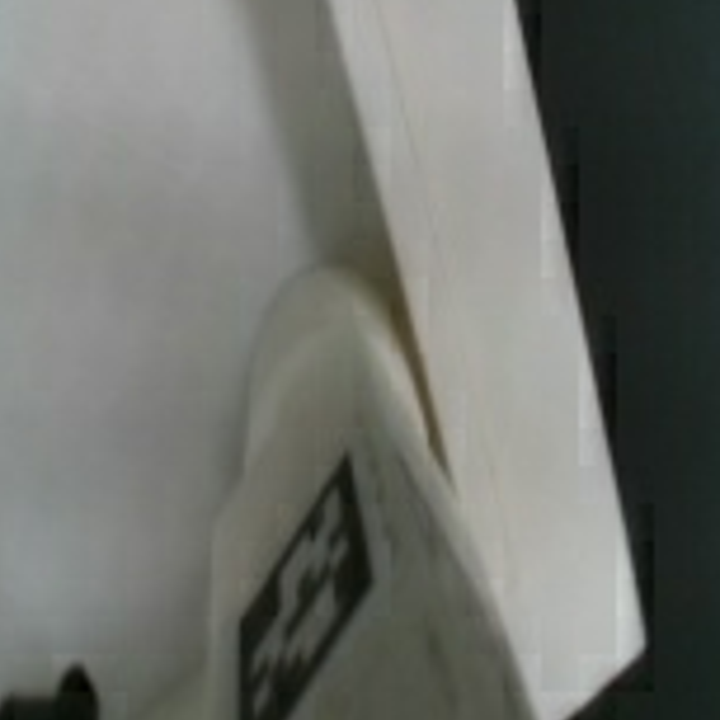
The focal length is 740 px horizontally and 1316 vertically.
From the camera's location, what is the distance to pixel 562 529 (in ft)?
0.450

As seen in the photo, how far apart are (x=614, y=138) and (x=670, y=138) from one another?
1.2 cm

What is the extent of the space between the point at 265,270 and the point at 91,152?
3.5 centimetres

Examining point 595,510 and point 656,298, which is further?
point 656,298

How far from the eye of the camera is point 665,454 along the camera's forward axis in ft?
0.551

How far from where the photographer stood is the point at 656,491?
169 mm

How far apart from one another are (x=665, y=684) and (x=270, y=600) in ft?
0.397

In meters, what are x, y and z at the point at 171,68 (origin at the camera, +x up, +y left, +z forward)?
(0.031, 0.036, 0.141)

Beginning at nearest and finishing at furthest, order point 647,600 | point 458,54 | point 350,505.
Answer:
point 350,505 → point 458,54 → point 647,600

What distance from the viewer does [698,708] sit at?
0.181m

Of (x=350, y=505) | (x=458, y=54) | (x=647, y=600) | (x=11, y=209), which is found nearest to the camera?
(x=350, y=505)

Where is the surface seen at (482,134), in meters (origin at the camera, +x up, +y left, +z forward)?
(0.021, -0.020, 0.122)

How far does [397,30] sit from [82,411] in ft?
0.257

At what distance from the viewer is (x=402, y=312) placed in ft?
0.488

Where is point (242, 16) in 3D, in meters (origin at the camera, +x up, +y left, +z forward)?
(0.037, 0.022, 0.140)

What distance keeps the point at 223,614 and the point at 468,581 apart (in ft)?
0.119

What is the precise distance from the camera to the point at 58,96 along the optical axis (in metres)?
0.140

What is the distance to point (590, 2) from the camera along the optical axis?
149 millimetres

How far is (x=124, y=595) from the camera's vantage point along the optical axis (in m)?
0.158

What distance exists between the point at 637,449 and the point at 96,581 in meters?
0.119

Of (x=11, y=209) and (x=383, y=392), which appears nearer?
(x=383, y=392)

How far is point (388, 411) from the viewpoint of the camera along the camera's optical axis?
0.337 ft

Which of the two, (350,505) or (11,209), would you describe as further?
(11,209)
